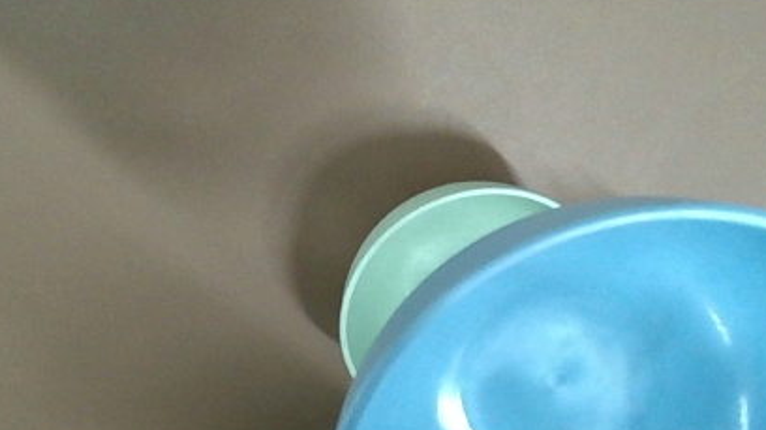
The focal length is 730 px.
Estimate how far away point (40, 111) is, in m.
0.325
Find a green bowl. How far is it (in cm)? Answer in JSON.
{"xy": [440, 222], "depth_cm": 32.9}
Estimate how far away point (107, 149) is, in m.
0.337
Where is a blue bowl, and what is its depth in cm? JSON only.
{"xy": [674, 406], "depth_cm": 19.3}
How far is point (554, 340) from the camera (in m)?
0.191
